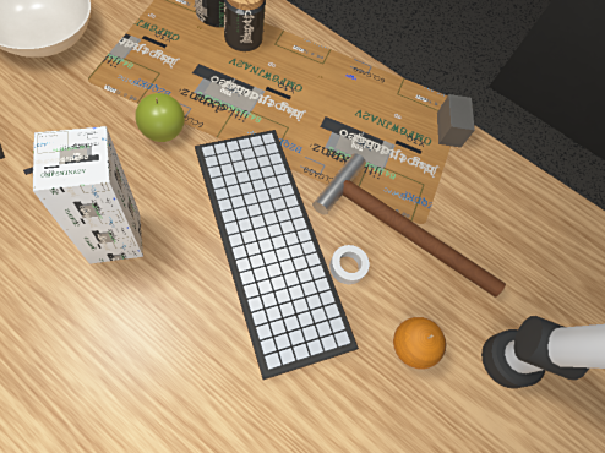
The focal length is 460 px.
How far into the scene is the block @ 454,120, counting from the camera? In cm, please.
Answer: 74.0cm
i need the depth for the bowl @ 32,12
In cm, please.
Answer: 76.6cm
How far away from the viewer does the box @ 87,192 sit? In cm, please.
Answer: 45.0cm
What's the camera depth reading for the point at 272,323? In cm, please.
Answer: 59.0cm
how about the point at 105,240, is it farther than 120cm from the camera
Answer: Nope
The point at 281,279 is how far from the camera? In cm, please.
Answer: 61.8cm
